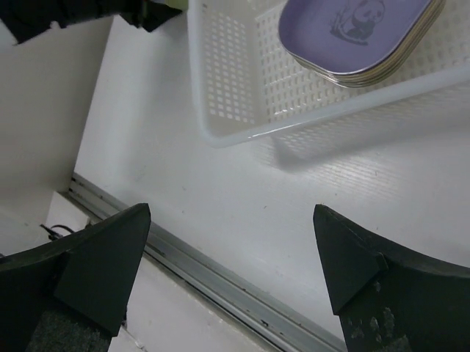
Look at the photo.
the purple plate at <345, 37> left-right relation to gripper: Right.
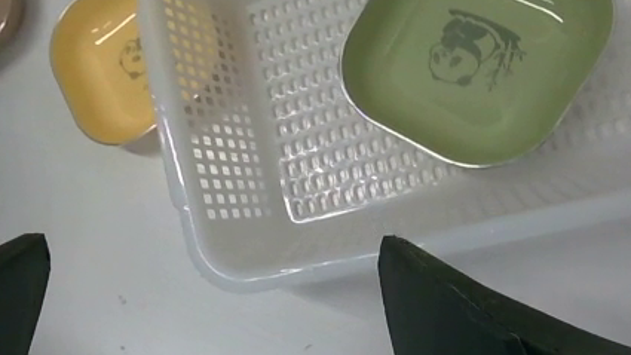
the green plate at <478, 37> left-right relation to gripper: Right.
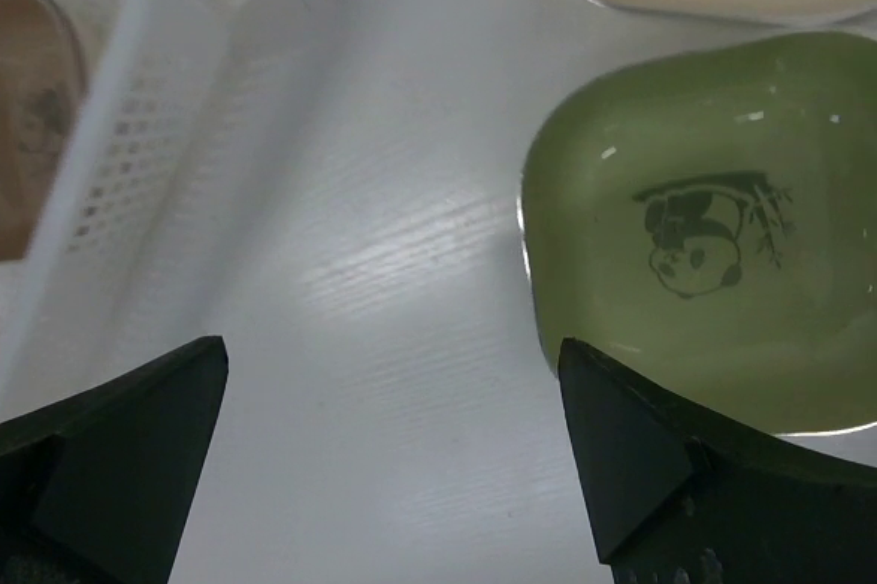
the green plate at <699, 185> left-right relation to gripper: Right.
